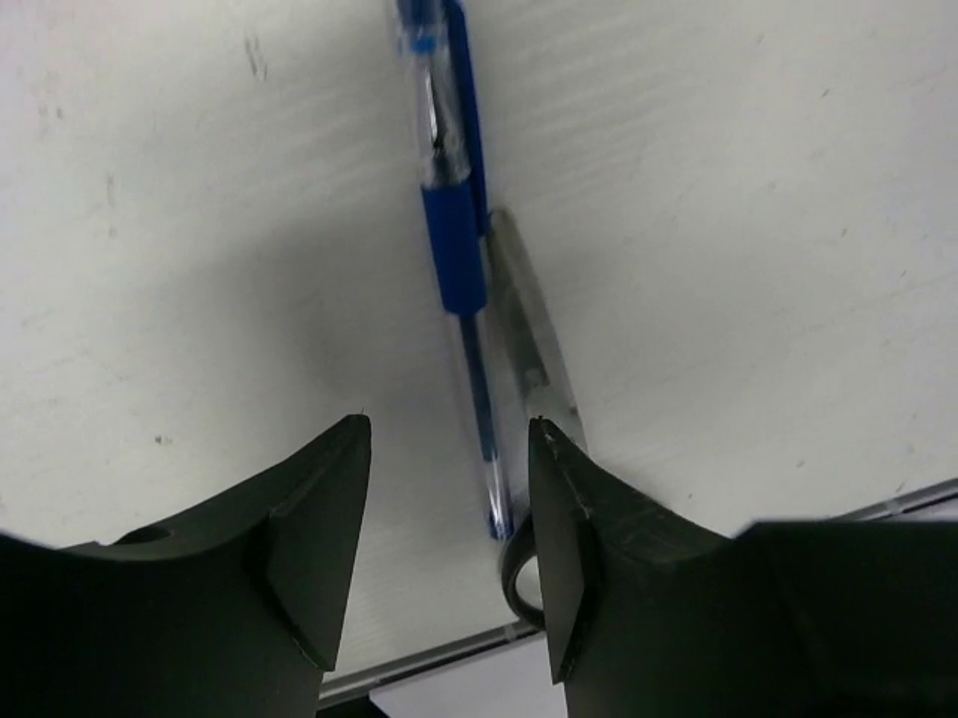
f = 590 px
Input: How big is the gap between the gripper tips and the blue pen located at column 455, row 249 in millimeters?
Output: 48
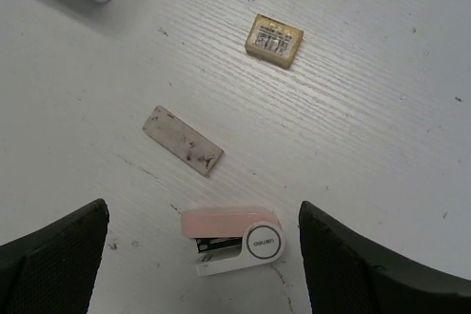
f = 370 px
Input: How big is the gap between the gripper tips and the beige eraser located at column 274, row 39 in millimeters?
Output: 136
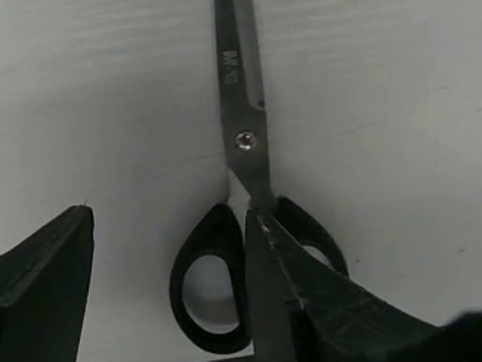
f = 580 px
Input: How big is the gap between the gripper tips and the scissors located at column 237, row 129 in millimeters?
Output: 46
